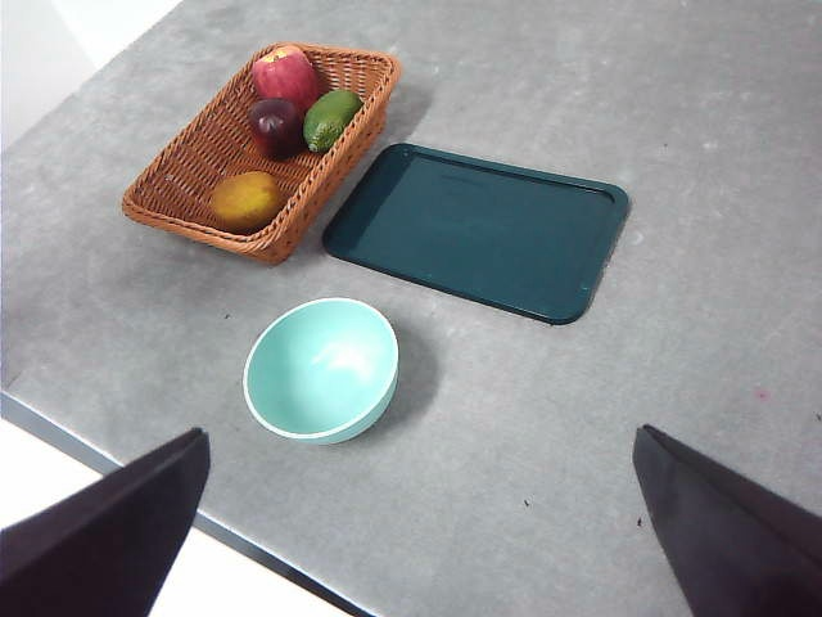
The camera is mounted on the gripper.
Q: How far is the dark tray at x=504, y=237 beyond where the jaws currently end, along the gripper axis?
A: 42.7 cm
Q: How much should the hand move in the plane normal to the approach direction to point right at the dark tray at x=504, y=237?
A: Right 7.8 cm, then down 6.4 cm
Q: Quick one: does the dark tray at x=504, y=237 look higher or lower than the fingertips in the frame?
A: Higher
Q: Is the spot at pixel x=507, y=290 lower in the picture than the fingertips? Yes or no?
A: No
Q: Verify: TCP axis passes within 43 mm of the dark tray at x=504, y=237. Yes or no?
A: No
